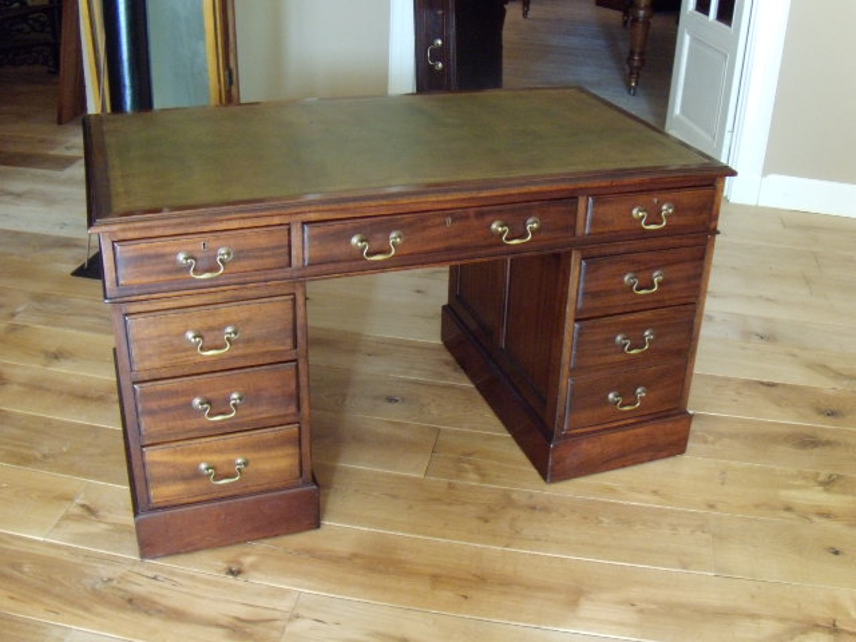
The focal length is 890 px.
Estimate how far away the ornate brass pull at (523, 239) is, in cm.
186.9
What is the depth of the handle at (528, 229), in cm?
186.9
